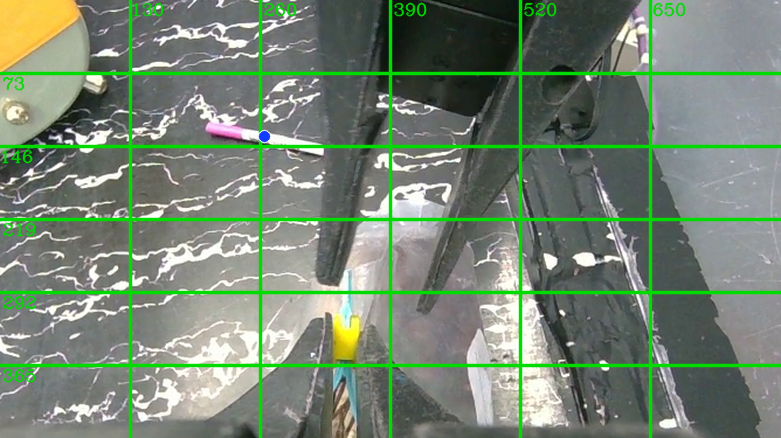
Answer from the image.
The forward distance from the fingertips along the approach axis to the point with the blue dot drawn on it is 0.353 m.
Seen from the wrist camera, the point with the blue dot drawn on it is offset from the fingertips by 0.089 m to the left.
